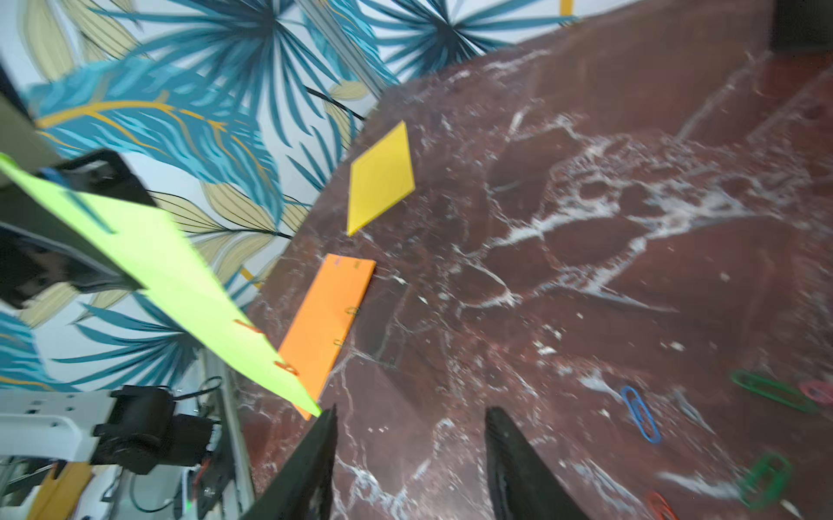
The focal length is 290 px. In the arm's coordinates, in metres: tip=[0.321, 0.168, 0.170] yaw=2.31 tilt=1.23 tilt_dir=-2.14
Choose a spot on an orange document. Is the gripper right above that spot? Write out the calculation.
Orange document: pixel (310, 347)
Where the gripper would land: (549, 470)
Offset right in the picture ≈ -0.299 m
Offset up in the picture ≈ 0.153 m
Picture right, in the arm's axes = (cos(yaw), sin(yaw)) = (cos(2.31), sin(2.31)) = (-0.674, 0.739)
Picture up, in the arm's axes = (-sin(yaw), cos(yaw)) = (-0.739, -0.674)
Move = offset right × picture right + offset up × picture up = -0.299 × (-0.674, 0.739) + 0.153 × (-0.739, -0.674) = (0.088, -0.324) m
New position = tip + move = (0.321, 0.168) + (0.088, -0.324) = (0.409, -0.156) m
Length of the move = √(0.088² + (-0.324)²) = 0.336 m
Lined up (within 0.02 m)? 0.336 ≥ 0.02, so no
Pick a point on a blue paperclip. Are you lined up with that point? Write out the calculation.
Blue paperclip: pixel (640, 412)
Where the gripper would land: (549, 470)
Offset right in the picture ≈ 0.063 m
Offset up in the picture ≈ 0.025 m
Picture right, in the arm's axes = (cos(yaw), sin(yaw)) = (cos(2.31), sin(2.31)) = (-0.674, 0.739)
Picture up, in the arm's axes = (-sin(yaw), cos(yaw)) = (-0.739, -0.674)
Move = offset right × picture right + offset up × picture up = 0.063 × (-0.674, 0.739) + 0.025 × (-0.739, -0.674) = (-0.061, 0.030) m
New position = tip + move = (0.321, 0.168) + (-0.061, 0.030) = (0.260, 0.198) m
Length of the move = √((-0.061)² + 0.030²) = 0.068 m
Lined up (within 0.02 m)? 0.068 ≥ 0.02, so no
